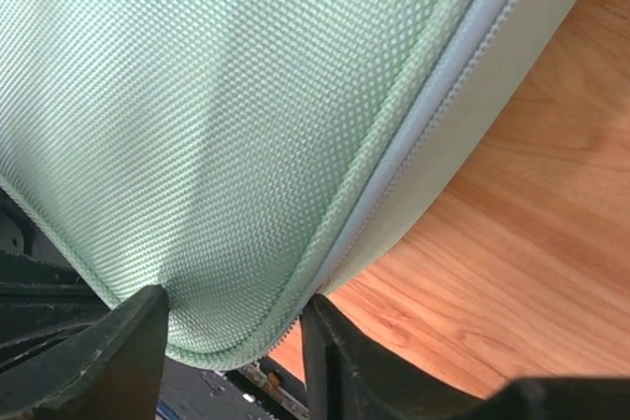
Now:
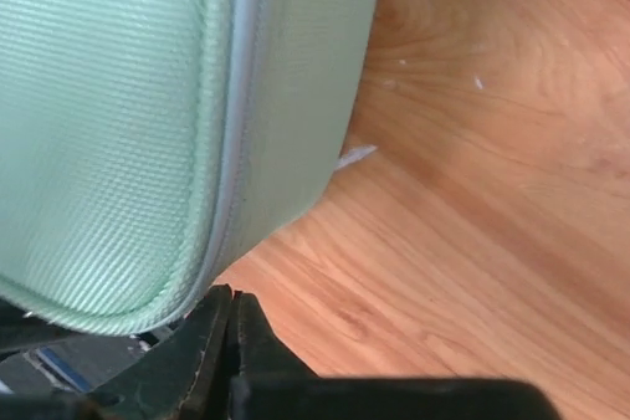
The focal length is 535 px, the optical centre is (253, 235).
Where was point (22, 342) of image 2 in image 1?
moved
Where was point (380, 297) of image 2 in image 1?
[415, 300]
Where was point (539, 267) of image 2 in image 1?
[559, 253]
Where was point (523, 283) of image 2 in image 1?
[547, 271]
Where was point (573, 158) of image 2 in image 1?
[569, 141]
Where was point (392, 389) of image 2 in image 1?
on the gripper
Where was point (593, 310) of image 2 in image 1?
[621, 291]
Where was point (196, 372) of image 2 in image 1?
on the gripper
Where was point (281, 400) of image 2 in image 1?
on the gripper
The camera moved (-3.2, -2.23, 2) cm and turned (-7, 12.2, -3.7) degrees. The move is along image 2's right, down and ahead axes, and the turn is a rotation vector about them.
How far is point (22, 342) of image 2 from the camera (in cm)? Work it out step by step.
Same point in image 1: it moved, so can't triangulate
Depth by eye ≈ 15.1 cm
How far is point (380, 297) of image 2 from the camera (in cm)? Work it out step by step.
Same point in image 1: (415, 300)
Lens distortion: small
Corrected for the turn = (415, 300) rotated by (7, -12.2, 3.7) degrees = (293, 239)
Disparity in x = 293 - 380 = -87 px
Pixels from centre = 293 - 253 = 40 px
Depth = (focal length · move right - pixels from centre · move ahead) / disparity = (535 · (-3.2) - 40 · 2) / (-87) = (-1712 - 80) / (-87) = -1792 / (-87) = 20.6 cm
